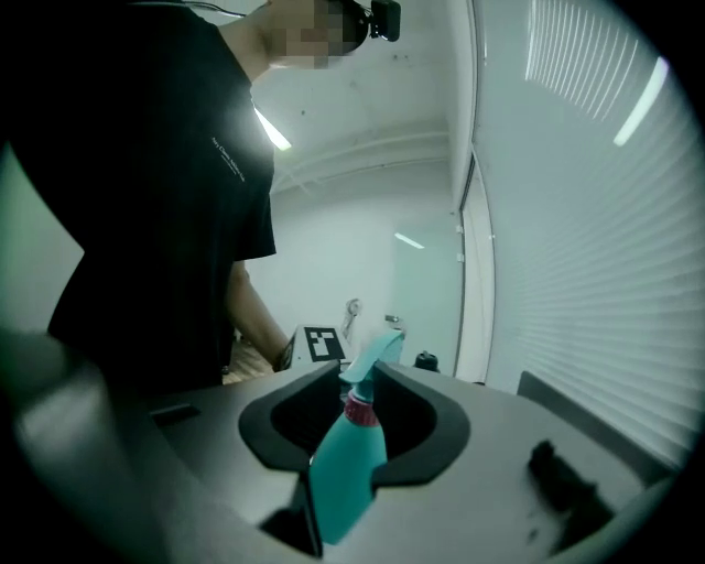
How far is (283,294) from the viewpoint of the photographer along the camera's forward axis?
2.706 meters

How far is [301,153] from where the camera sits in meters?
2.126

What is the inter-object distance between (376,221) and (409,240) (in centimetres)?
54.7

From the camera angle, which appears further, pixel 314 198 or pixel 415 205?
pixel 314 198

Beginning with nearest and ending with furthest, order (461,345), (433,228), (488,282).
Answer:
(488,282) < (461,345) < (433,228)

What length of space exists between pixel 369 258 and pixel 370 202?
2.830 ft

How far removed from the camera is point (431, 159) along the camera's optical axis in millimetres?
1953

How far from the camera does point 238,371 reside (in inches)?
81.35

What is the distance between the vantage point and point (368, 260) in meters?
2.169

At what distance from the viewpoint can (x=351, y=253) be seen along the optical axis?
2290 millimetres

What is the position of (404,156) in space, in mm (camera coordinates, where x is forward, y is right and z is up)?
(2070, 733, 1840)

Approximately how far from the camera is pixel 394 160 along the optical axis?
7.043 ft

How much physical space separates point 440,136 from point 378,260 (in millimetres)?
1930

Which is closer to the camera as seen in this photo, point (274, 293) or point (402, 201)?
point (402, 201)

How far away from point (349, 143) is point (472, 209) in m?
1.898

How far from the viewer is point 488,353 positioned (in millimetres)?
687

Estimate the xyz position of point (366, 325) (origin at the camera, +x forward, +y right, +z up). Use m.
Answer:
(2.073, 0.142, -0.562)

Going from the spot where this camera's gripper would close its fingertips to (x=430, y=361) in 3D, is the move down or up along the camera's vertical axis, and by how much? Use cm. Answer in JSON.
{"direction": "down", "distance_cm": 27.4}

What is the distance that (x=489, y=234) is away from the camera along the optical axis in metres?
0.777

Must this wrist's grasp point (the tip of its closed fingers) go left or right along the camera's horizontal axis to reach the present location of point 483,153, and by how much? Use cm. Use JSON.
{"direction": "right", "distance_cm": 78.9}

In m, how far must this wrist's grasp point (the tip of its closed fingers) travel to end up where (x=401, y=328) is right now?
1.908

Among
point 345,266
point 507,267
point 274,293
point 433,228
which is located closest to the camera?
point 507,267

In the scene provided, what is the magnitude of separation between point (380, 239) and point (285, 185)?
84.97 inches

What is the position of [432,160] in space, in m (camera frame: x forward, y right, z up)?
(1.956, 1.109, 1.744)

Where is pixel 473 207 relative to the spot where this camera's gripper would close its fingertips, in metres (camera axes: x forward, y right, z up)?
(1.134, 1.067, 0.717)

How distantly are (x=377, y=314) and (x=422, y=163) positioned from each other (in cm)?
222.8

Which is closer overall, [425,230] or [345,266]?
[425,230]
